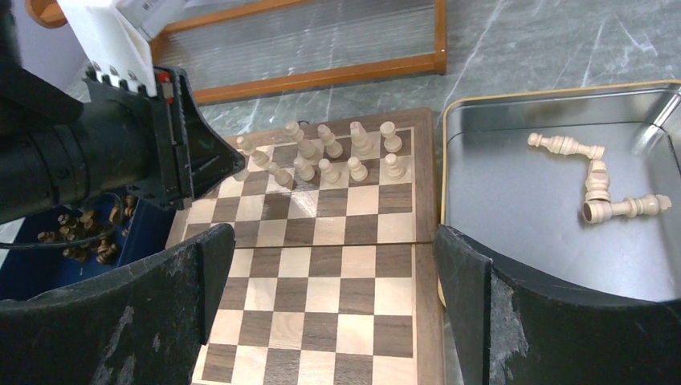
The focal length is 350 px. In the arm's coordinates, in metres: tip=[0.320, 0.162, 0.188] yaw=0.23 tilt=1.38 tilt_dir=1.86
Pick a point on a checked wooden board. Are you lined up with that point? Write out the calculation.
Checked wooden board: pixel (329, 317)
Spot straight below the gripper: (398, 302)
Error right in the image ≈ -0.058 m
Error up in the image ≈ -0.008 m
Image right, in the arm's axes = (cos(yaw), sin(yaw)) = (cos(0.23), sin(0.23)) = (0.974, 0.228)
Image up, in the arm's axes = (-sin(yaw), cos(yaw)) = (-0.228, 0.974)
Move = error right × image right + error up × image up = -0.058 × (0.974, 0.228) + (-0.008) × (-0.228, 0.974) = (-0.055, -0.021) m
Goal = tip + move = (0.320, 0.162) + (-0.055, -0.021) = (0.265, 0.141) m
Distance to move = √((-0.055)² + (-0.021)²) = 0.059 m
Lined up (within 0.02 m)? 0.059 ≥ 0.02, so no
